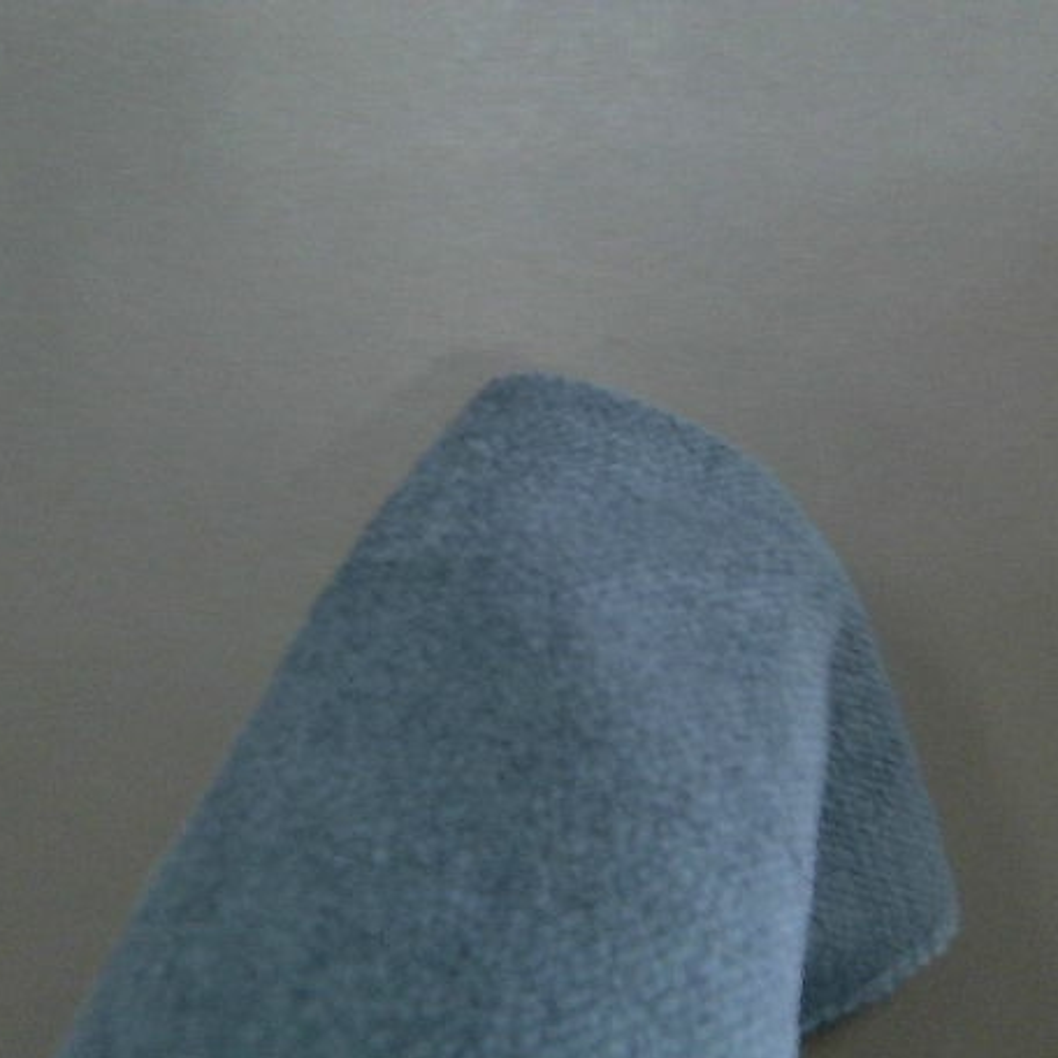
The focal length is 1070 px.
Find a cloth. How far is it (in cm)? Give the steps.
Position in the image: (564, 824)
Edges: (260, 704), (802, 1032)
Size in pixels = √((802 − 260)² + (1032 − 704)²) = 634 px
Actual size ≈ 8.8 cm
Distance from the camera = focal length × actual size / size in pixels = 1070 × 8.8 / 634 = 14.9 cm
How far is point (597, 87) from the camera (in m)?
0.20
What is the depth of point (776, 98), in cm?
20.8
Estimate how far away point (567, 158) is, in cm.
19.8
